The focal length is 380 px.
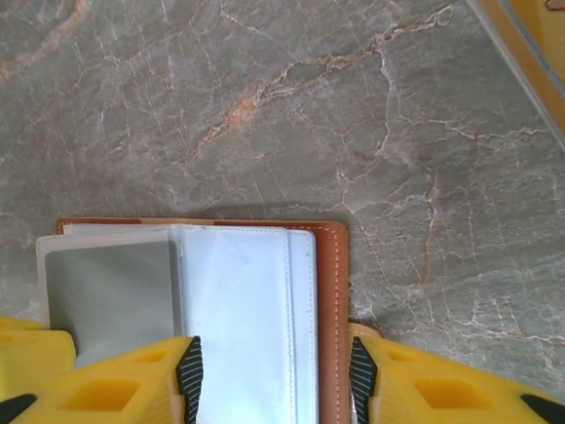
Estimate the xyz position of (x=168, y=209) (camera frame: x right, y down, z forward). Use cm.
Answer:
(-5.5, -0.1, 18.3)

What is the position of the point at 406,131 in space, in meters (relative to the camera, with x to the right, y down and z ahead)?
(0.046, -0.030, 0.142)

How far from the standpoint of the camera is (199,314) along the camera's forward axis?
170mm

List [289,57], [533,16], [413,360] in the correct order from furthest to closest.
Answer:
1. [289,57]
2. [533,16]
3. [413,360]

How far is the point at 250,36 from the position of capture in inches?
6.34

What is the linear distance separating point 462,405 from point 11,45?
273 millimetres

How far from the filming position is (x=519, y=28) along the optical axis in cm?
12.1

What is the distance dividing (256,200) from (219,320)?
0.06m

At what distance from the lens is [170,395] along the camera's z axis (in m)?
0.07

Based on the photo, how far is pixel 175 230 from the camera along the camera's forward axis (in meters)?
0.17

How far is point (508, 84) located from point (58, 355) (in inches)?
7.79

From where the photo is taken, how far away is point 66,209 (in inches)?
8.20

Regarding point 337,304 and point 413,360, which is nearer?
point 413,360

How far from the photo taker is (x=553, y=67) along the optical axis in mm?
118

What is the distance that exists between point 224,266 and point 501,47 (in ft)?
0.43

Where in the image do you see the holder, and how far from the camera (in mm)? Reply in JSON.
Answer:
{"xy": [334, 302], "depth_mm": 150}

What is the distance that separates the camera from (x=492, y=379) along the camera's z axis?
0.227 feet

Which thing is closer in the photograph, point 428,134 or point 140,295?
point 428,134
